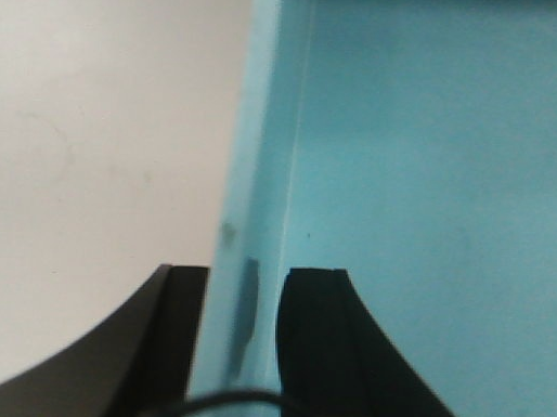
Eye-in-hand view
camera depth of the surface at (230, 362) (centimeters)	10
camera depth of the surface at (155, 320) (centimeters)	9
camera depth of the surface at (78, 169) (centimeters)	28
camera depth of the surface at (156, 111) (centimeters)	29
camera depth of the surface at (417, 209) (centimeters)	19
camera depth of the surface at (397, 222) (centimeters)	19
